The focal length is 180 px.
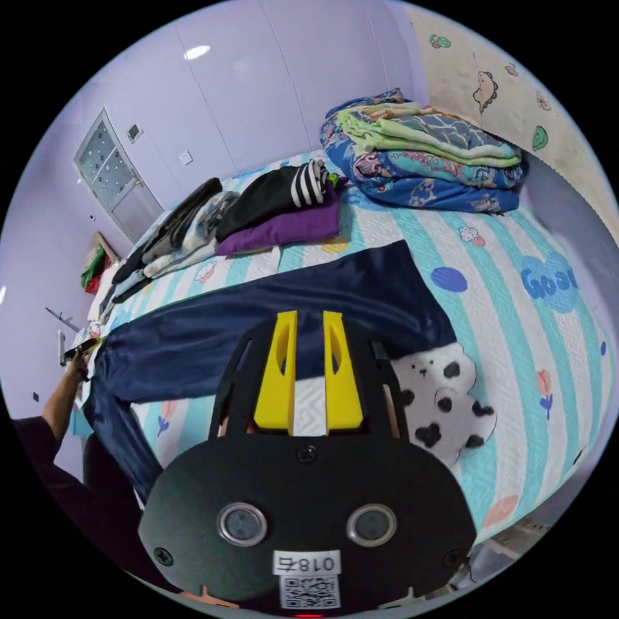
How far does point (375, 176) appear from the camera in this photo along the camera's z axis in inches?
12.80

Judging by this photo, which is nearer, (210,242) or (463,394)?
(463,394)

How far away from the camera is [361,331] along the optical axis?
98 millimetres

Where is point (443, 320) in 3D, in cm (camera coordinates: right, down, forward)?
(19.8, 0.7, 22.5)

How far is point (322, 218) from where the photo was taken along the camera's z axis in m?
0.34

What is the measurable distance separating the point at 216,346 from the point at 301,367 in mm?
153

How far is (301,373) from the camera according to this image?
245 millimetres

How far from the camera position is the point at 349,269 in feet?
0.99

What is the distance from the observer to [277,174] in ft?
1.48

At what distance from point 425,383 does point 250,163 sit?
142.7 centimetres

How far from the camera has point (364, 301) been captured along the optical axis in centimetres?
26.1

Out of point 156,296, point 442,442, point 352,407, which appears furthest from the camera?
point 156,296

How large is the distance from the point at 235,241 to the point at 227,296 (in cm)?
14.5

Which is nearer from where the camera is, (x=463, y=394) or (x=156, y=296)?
(x=463, y=394)

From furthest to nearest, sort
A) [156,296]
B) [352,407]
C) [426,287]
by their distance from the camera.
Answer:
[156,296], [426,287], [352,407]

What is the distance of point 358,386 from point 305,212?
37.0cm

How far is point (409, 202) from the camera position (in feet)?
1.17

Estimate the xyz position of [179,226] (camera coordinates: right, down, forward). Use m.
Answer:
(-0.379, -0.261, 0.420)

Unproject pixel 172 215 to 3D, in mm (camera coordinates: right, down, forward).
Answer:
(-418, -309, 417)

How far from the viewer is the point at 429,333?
0.22m

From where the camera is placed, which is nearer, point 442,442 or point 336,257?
point 442,442

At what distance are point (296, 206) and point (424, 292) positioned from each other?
29.6 cm

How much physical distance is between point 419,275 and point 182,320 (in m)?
0.46
